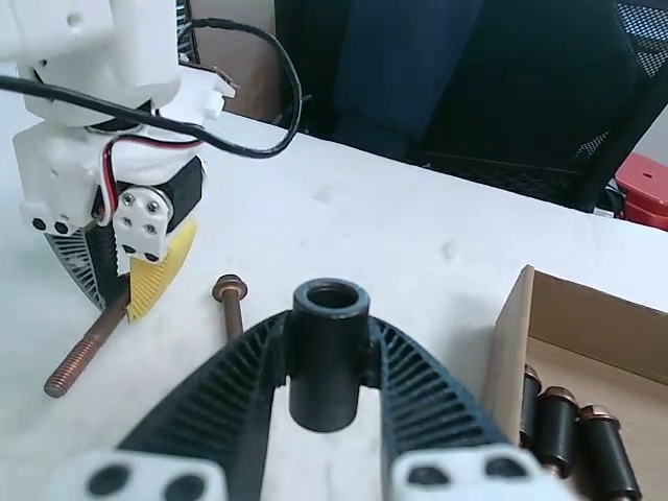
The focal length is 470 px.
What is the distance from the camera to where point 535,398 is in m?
0.25

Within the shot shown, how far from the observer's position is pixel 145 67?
0.576 ft

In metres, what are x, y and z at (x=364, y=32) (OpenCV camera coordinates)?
(0.022, -0.216, 0.467)

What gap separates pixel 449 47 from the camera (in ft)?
1.51

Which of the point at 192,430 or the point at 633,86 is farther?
the point at 633,86

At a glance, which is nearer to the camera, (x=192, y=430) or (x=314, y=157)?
(x=192, y=430)

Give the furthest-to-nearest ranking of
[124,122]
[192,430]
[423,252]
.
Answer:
[423,252] > [124,122] > [192,430]

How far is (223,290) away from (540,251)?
0.826ft

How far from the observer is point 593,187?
63.7cm

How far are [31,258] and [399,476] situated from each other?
289 mm

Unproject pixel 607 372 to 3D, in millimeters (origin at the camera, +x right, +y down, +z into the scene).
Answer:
(160, 73, 285)

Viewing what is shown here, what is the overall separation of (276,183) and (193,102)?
0.18 metres

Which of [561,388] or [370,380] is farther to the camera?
[561,388]

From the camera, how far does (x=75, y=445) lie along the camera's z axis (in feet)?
0.67

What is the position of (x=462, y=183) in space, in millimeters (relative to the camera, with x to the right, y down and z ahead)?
(114, -64, 448)

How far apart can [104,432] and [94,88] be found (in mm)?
146

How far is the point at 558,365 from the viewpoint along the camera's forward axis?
28.3cm

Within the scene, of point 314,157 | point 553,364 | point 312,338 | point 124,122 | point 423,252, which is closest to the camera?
point 312,338

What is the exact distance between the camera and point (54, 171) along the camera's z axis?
0.18 metres

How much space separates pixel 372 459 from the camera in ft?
0.72

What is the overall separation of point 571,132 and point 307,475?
53.9cm

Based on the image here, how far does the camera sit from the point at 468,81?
53.3cm

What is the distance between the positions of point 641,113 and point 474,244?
346 mm
